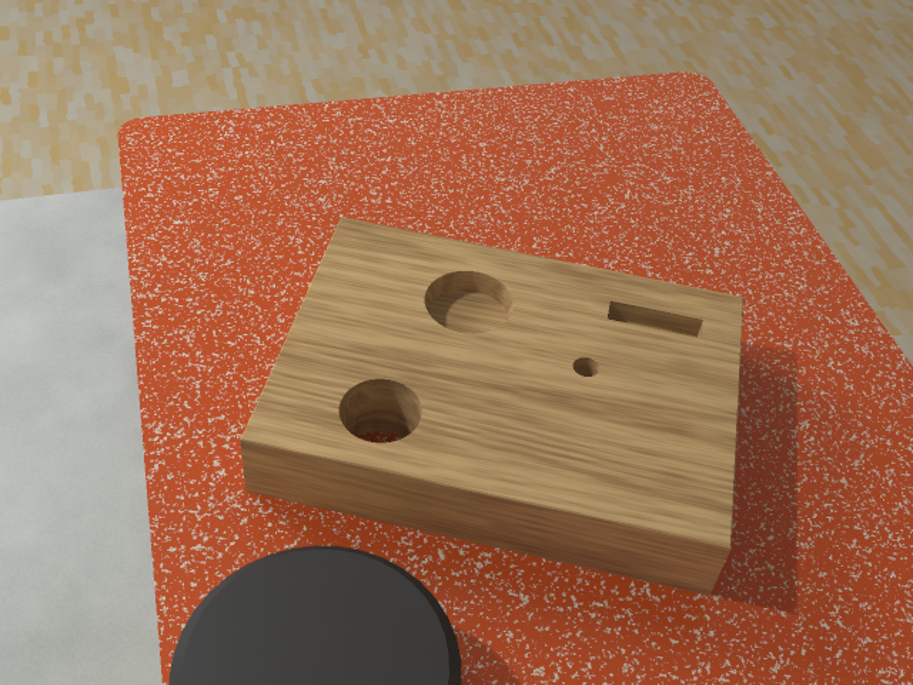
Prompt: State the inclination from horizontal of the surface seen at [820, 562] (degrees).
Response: ~0 degrees.

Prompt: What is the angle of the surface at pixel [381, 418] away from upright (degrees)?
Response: ~0 degrees.

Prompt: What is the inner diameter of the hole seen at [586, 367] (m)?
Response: ~0.01 metres.

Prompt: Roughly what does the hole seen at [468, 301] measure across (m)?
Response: ~0.04 metres.

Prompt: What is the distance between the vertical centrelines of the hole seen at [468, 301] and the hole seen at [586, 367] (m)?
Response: ~0.05 metres.

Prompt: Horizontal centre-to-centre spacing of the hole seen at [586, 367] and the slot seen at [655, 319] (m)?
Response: ~0.04 metres.

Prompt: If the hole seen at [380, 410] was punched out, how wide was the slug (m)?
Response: ~0.03 metres.

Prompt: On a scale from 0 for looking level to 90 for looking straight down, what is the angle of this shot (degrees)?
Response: ~46 degrees.

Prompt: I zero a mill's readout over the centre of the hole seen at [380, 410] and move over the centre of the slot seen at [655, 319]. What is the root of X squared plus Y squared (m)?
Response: ~0.12 metres.

